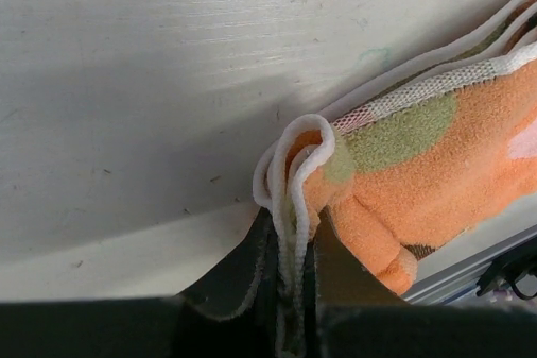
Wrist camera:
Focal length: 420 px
the peach-orange towel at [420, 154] left/right of gripper: Right.
the peach-orange towel approach-axis distance ahead of gripper: 1.3 cm.
